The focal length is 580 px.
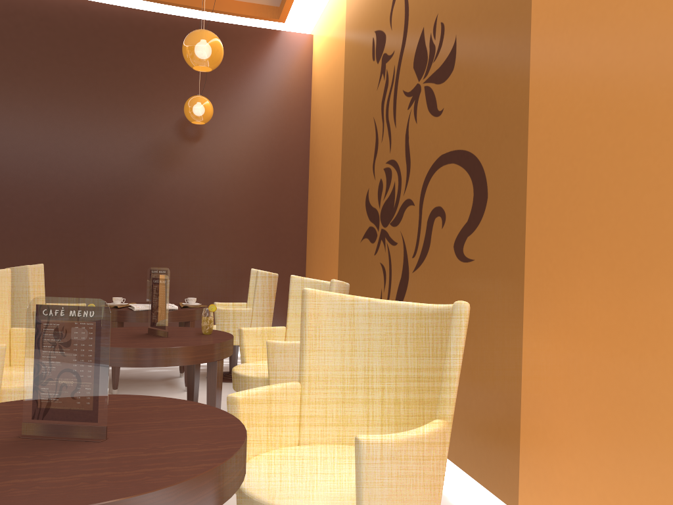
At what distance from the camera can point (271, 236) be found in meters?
6.79

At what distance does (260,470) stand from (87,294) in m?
4.99

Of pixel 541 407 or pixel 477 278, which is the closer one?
pixel 541 407

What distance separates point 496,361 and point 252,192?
4.61 m

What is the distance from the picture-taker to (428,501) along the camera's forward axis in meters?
1.60

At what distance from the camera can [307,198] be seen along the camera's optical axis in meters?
6.90

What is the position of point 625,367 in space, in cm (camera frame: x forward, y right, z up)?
(185, 92, -36)

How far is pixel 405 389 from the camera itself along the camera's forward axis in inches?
79.0

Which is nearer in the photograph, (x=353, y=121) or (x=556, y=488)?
(x=556, y=488)

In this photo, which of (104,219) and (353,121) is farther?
(104,219)

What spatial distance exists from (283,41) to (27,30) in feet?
8.84

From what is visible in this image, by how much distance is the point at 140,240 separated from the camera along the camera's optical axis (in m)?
6.37

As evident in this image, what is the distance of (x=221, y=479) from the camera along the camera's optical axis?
126 cm

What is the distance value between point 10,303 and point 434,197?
253cm

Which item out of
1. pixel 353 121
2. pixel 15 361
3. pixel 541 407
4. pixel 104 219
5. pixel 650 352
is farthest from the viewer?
pixel 104 219

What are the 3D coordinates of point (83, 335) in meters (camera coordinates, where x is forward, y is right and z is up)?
(1.40, -0.61, -0.20)

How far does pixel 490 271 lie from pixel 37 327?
1931mm

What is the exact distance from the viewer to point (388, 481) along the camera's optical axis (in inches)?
58.8

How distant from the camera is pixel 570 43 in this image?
2.18 m

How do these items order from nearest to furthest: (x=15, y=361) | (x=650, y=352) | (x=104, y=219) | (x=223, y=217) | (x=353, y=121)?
(x=650, y=352) → (x=15, y=361) → (x=353, y=121) → (x=104, y=219) → (x=223, y=217)

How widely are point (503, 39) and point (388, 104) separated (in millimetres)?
1580

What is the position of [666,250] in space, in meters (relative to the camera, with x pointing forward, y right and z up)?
(1.71, 0.97, 0.01)

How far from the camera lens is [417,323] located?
78.9 inches
